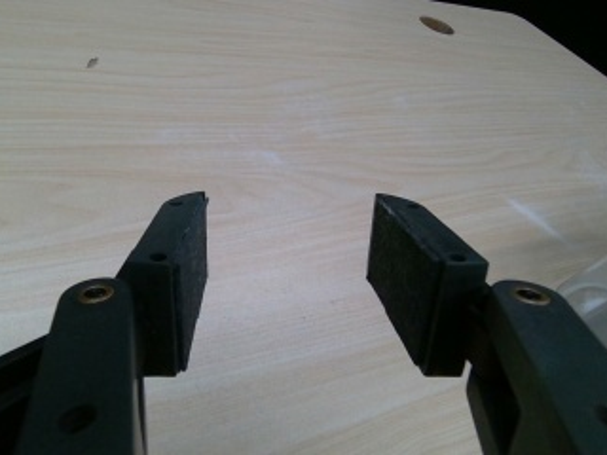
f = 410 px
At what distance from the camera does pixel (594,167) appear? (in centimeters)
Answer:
42.1
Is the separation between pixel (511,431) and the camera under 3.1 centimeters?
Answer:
Nope
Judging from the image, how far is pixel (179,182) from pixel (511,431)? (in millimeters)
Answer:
203
